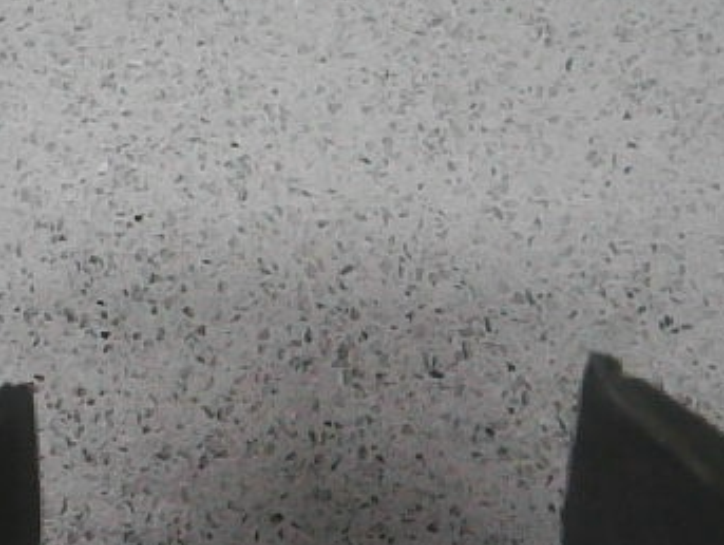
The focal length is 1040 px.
From where the picture was taken, the spot at (x=180, y=427) is about 24.6 cm away.
The spot at (x=180, y=427) lies at a distance from the spot at (x=625, y=155) of about 13.0 cm.
Looking through the camera, the spot at (x=625, y=155) is about 26.8 cm away.
Relative to the camera, the spot at (x=150, y=233) sits at a depth of 25.7 cm.
